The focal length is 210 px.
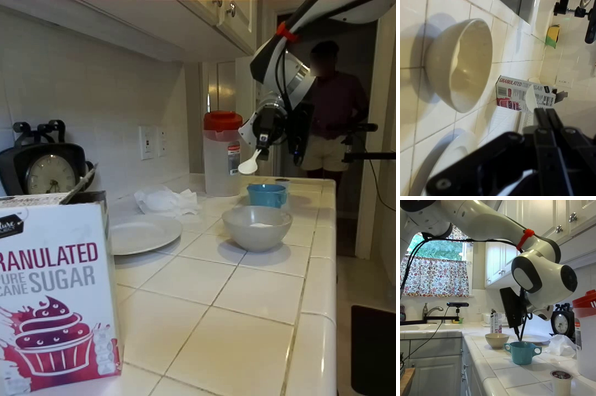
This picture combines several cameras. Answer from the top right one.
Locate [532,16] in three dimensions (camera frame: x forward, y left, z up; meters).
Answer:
(0.821, -0.135, 0.319)

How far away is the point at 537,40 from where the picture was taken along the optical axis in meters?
1.062

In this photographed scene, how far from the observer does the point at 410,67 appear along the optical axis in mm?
256

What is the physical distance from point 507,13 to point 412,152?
1.310 feet

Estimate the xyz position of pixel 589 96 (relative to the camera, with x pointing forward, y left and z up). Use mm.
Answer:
(1422, -629, 12)

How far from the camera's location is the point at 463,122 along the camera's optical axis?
1.465 ft

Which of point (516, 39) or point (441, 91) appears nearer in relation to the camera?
point (441, 91)

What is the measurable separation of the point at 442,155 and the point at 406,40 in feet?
0.615

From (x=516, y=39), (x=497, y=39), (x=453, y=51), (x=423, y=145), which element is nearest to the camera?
(x=453, y=51)

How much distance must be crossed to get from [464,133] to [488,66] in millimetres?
147

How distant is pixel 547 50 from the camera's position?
1418 millimetres

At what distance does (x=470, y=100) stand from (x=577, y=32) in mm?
1239

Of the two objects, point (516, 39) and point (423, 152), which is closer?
point (423, 152)

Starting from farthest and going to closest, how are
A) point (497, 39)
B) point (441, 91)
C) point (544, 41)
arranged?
point (544, 41)
point (497, 39)
point (441, 91)

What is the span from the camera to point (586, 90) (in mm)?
1419

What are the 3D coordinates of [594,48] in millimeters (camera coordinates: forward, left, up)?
(1336, -622, 320)

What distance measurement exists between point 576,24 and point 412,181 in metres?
1.332

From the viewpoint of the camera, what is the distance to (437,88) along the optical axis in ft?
0.832

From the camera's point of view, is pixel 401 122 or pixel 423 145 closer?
pixel 401 122

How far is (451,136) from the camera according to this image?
1.330ft

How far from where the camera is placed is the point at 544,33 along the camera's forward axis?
1230 mm

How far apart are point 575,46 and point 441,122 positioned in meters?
1.234

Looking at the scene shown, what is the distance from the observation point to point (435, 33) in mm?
285
